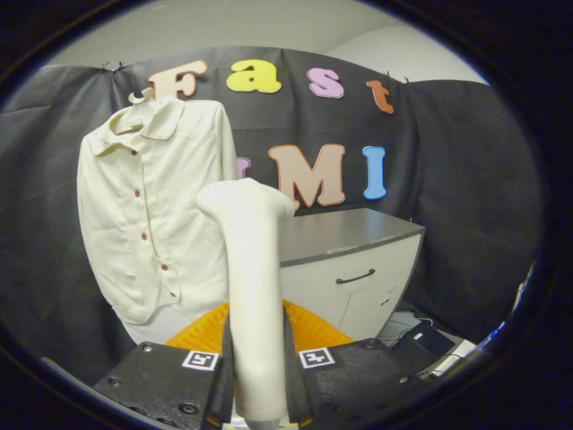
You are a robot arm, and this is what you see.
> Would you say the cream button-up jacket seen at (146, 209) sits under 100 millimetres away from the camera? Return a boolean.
false
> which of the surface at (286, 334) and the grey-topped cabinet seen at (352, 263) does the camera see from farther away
The grey-topped cabinet seen at (352, 263) sits farther back.
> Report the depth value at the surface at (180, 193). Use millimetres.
336 millimetres or so.
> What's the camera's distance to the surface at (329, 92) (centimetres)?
Around 74.3 centimetres.
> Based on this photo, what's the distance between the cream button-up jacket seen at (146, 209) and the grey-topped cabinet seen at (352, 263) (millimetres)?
Looks like 476 millimetres.
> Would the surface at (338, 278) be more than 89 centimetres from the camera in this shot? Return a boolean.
false
